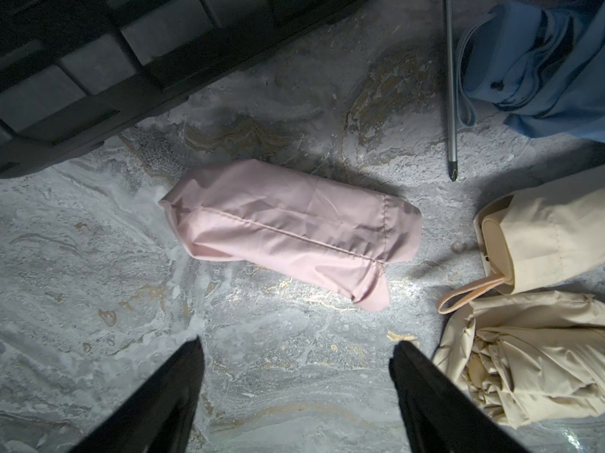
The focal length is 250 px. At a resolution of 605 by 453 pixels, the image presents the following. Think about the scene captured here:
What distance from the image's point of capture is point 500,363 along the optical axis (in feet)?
0.675

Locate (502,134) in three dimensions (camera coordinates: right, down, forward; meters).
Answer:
(0.159, -0.069, 0.201)

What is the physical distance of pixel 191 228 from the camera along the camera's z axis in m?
0.145

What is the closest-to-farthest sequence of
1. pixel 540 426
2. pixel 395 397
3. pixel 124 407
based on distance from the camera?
pixel 124 407 < pixel 395 397 < pixel 540 426

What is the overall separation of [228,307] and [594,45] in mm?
292

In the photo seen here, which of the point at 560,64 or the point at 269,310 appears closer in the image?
the point at 560,64

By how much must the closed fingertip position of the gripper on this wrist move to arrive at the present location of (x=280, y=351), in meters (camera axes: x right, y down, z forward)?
(-0.019, 0.059, 0.136)

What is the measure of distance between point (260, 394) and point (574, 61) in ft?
1.064

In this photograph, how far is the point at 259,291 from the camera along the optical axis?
218 millimetres

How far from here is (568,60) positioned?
146 millimetres

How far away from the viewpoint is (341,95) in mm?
184

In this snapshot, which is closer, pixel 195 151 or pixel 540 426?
pixel 195 151

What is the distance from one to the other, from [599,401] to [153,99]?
1.226ft

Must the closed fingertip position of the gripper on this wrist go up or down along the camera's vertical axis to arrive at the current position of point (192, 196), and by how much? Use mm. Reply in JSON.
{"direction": "up", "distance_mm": 62}

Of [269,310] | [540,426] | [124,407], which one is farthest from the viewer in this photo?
[540,426]

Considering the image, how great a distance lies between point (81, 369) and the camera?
0.224 meters

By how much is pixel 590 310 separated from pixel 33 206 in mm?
458

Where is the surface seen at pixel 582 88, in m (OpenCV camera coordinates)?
(0.167, -0.077, 0.150)

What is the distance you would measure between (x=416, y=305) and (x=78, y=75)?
267mm

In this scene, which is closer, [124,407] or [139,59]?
[124,407]

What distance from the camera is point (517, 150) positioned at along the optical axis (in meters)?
0.205

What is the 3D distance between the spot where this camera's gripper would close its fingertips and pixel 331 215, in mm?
82

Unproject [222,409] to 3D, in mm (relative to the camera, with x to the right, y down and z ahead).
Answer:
(-76, 160, 244)

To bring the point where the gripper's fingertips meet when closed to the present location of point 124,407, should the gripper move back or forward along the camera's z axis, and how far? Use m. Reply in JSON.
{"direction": "back", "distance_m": 0.030}

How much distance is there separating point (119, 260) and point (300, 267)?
0.152 metres

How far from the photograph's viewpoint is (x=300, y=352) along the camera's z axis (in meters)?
0.235

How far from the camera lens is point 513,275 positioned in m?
0.192
